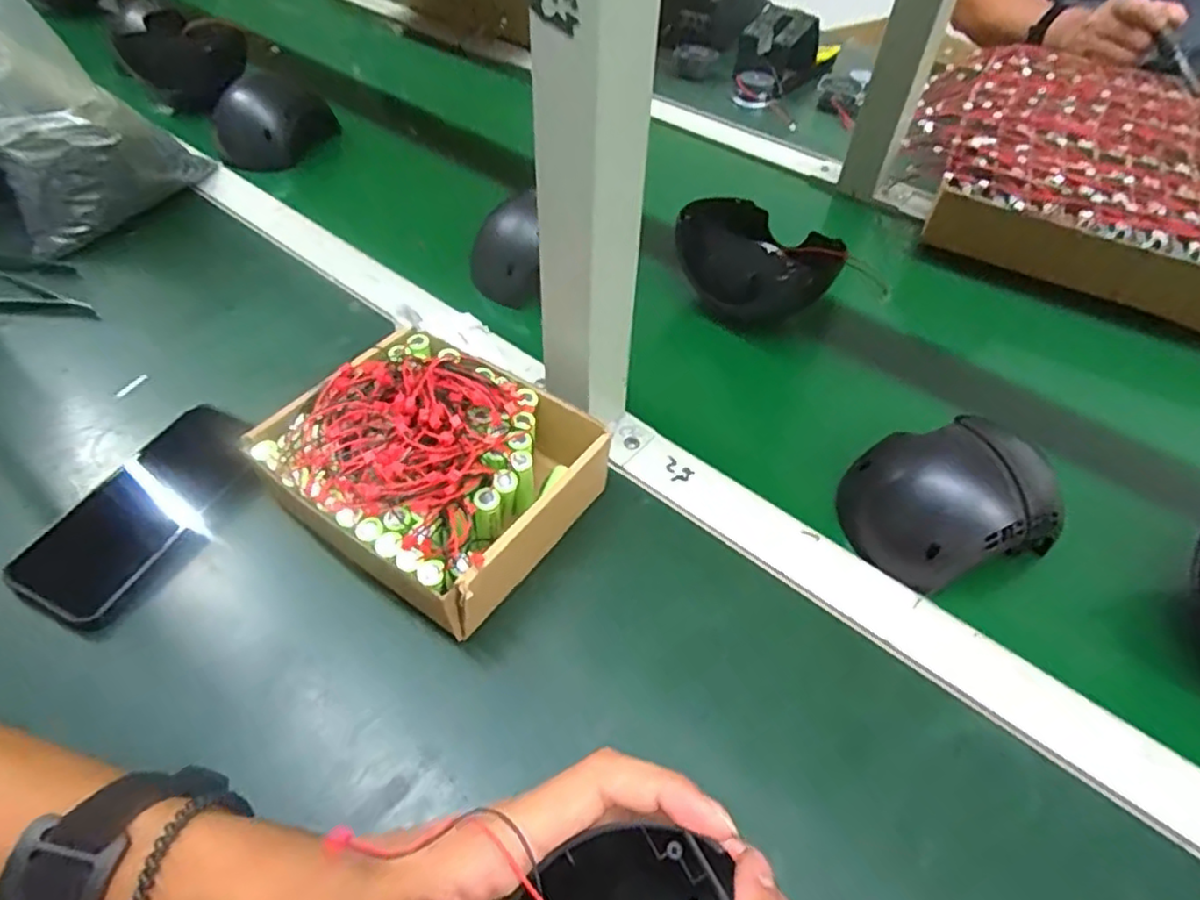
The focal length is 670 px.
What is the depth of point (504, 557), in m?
0.349
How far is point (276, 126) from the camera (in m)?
0.669
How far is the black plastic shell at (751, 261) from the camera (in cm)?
52.8
